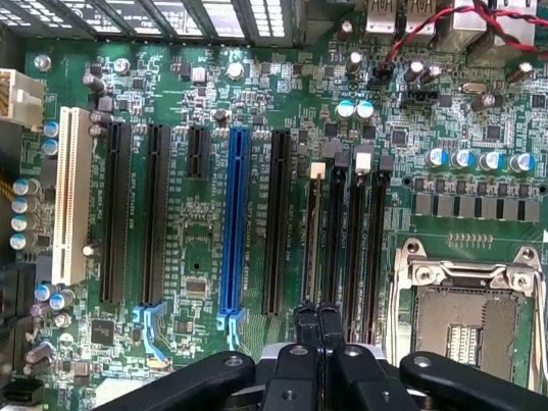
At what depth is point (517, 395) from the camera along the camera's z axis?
0.085 m

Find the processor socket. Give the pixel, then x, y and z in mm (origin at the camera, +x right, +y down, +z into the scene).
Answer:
(468, 313), at (95, 53, 193)

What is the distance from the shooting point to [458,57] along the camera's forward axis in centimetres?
19.4

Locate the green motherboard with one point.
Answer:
[203, 251]

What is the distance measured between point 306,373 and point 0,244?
18.3 centimetres

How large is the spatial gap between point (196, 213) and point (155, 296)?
45 millimetres

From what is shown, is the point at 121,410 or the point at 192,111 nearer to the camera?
the point at 121,410

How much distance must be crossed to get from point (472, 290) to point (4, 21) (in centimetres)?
25.8

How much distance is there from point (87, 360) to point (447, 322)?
18.4cm

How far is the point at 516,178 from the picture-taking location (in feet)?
0.631

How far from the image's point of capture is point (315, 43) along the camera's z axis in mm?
198

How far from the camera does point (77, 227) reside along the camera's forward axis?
196 millimetres

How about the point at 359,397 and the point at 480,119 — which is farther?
the point at 480,119

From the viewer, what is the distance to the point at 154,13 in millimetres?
175

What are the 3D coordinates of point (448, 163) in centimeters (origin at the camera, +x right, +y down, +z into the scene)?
(8.6, -2.1, 19.4)

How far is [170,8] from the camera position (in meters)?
0.170

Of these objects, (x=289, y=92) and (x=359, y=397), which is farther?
(x=289, y=92)

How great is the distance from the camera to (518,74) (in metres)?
0.184

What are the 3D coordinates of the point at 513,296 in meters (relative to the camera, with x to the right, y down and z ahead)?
(0.116, 0.044, 0.189)
